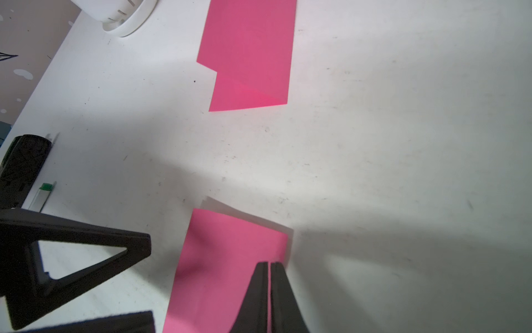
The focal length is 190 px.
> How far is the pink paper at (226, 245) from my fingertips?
That's about 4.2 cm.
